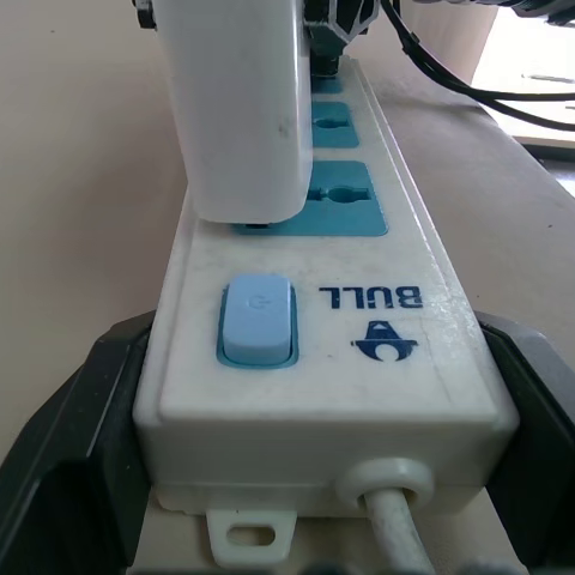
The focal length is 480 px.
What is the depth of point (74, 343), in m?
0.12
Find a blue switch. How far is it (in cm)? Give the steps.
Pixel: (256, 314)
Edge pixels: (222, 321), (292, 321)
Size in pixels = 292 - 222 = 70 px
True size: about 1.2 cm
Depth = focal length * true size / size in pixels = 480 * 1.2 / 70 = 8.2 cm
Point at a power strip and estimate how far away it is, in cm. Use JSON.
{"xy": [391, 398], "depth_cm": 7.2}
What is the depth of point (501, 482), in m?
0.07
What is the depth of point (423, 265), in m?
0.09
